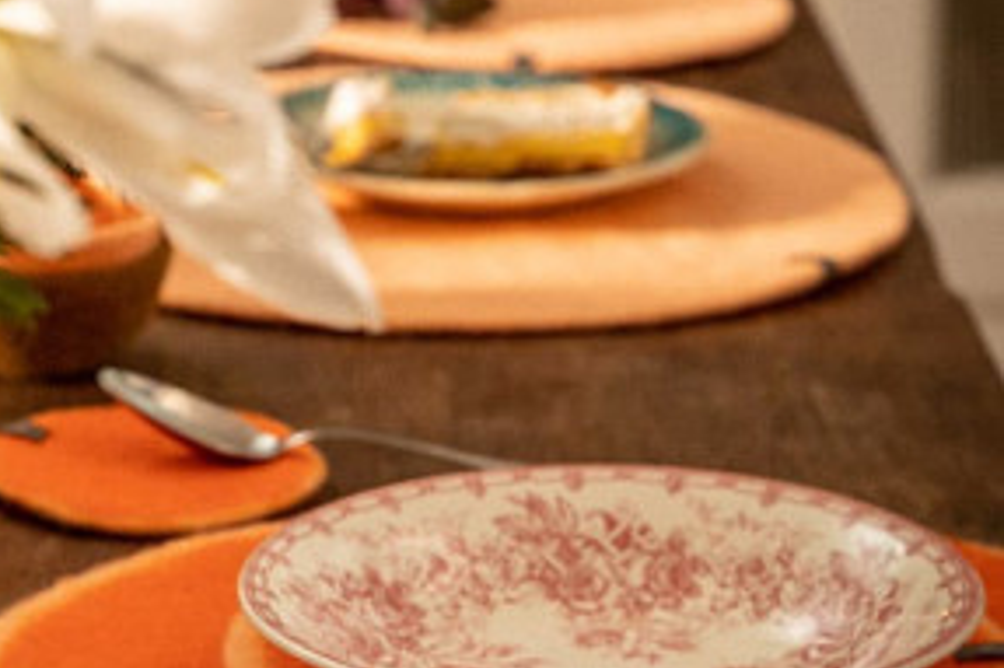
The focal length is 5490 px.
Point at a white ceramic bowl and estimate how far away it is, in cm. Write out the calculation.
Position in the image: (610, 617)
Opposite edges: (239, 596), (974, 624)
Size in pixels = √((974 - 239)² + (624 - 596)²) = 736 px
True size ≈ 24.4 cm
Depth = focal length · true size / size in pixels = 5490 · 24.4 / 736 = 182.0 cm
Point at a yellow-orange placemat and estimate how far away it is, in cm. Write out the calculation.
Position in the image: (624, 243)
Opposite edges: (169, 306), (904, 194)
Size in pixels = √((904 - 169)² + (306 - 194)²) = 743 px
True size ≈ 32.9 cm
Depth = focal length · true size / size in pixels = 5490 · 32.9 / 743 = 243.1 cm
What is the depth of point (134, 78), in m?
1.18
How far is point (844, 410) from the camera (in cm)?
215.8
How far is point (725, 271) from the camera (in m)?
2.37
